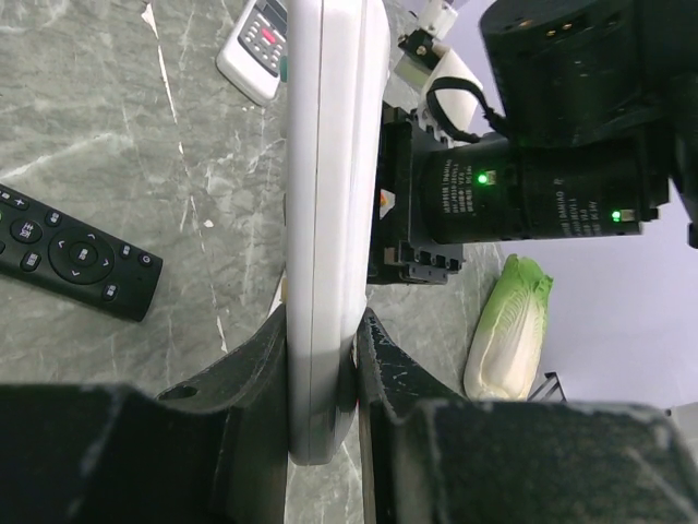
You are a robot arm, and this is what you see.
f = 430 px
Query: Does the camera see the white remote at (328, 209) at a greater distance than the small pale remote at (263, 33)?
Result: no
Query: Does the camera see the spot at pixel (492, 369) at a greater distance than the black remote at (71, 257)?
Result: yes
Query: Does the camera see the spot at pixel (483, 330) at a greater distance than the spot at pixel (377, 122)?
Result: yes
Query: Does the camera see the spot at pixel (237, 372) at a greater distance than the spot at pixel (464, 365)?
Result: no
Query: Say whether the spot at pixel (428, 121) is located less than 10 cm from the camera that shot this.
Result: no
